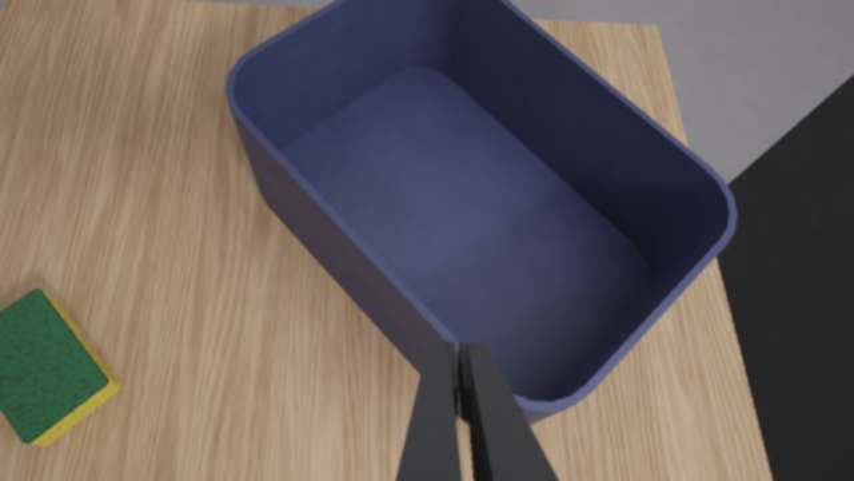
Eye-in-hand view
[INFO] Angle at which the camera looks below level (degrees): 65
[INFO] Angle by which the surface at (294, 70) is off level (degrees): 90
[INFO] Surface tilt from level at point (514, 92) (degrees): 90
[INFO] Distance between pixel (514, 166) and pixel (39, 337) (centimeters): 38.1
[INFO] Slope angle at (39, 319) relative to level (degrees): 0
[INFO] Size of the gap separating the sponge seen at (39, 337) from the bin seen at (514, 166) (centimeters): 16.2
